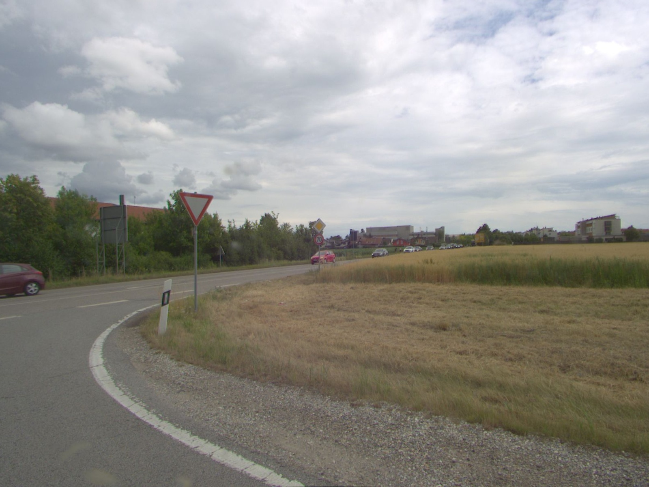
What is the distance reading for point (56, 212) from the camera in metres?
34.2

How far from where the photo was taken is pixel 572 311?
376 inches

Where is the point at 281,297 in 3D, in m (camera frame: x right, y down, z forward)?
(-1.31, 1.59, 12.23)

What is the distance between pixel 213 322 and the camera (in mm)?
8589

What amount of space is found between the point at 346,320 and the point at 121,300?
7807 mm

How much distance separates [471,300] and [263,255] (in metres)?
43.9

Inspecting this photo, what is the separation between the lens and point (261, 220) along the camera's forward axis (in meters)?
68.0

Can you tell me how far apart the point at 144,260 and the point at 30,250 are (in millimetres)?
9760

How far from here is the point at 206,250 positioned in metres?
46.7

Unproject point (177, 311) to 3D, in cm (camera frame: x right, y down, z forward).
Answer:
(-326, 144, 881)

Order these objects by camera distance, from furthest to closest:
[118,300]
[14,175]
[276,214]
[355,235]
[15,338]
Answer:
[355,235], [276,214], [14,175], [118,300], [15,338]

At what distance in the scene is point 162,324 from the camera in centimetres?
714

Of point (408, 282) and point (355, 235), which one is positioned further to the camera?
point (355, 235)

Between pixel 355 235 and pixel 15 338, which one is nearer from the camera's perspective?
pixel 15 338

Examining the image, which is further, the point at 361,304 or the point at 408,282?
the point at 408,282

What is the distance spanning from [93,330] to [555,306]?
35.4 ft

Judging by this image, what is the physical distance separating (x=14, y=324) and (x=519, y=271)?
16.3 meters

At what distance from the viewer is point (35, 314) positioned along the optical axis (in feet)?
32.4

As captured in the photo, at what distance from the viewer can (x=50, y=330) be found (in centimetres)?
784

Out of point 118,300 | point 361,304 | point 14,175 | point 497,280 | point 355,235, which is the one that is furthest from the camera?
point 355,235

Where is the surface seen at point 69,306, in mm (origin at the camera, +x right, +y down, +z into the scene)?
(-7288, 1718, 11429)

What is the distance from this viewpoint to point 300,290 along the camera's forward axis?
1430 centimetres

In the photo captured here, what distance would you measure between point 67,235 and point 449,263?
93.2 ft
